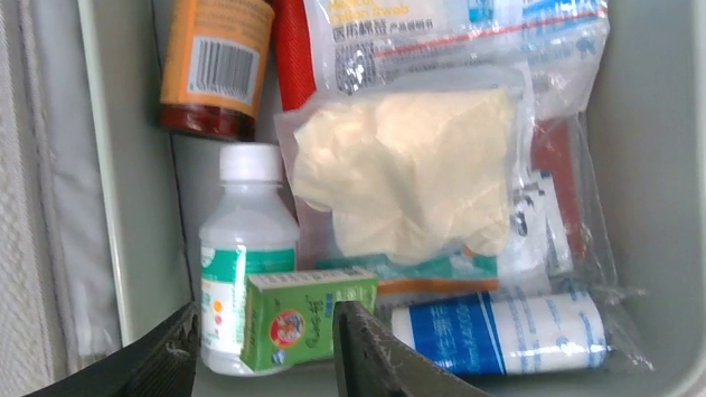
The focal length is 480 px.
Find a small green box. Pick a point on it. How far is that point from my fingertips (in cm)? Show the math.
Where the fingertips would meet: pixel (275, 312), depth ≈ 14.8 cm
Small green box: pixel (291, 298), depth ≈ 18.8 cm
Ahead = object depth − fingertip depth = 18.8 − 14.8 = 4.0 cm
Right of the fingertips ≈ 0.4 cm
Down from the fingertips ≈ 0.1 cm
Total distance = √(ahead² + right² + down²) = √(4.0² + 0.4² + 0.1²) = 4.0 cm
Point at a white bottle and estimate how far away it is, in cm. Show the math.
Pixel: (248, 230)
Opposite edges: (201, 260), (295, 260)
Size in the image = 295 − 201 = 94 px
Real size ≈ 4.0 cm
Depth = focal length × real size ÷ size in the image = 480 × 4.0 ÷ 94 = 20.4 cm
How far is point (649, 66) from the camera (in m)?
0.185
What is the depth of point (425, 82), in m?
0.176
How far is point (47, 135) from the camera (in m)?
0.162
